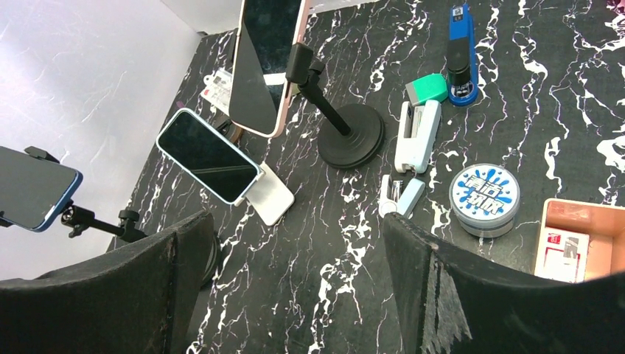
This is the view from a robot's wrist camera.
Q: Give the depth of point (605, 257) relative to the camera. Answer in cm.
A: 30.5 cm
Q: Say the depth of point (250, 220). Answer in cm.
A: 55.2 cm
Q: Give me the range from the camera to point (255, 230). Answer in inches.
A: 21.3 in
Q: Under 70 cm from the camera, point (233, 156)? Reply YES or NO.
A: YES
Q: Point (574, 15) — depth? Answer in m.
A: 0.408 m
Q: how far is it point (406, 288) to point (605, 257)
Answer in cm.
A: 31.5 cm
